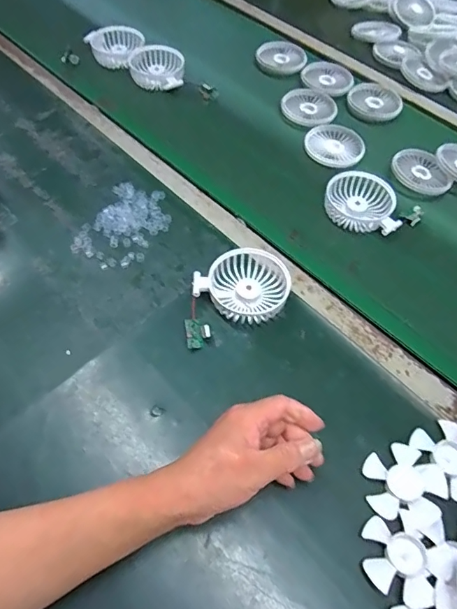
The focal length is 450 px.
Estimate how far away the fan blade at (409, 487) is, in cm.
41.7
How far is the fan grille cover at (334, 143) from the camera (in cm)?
68.4
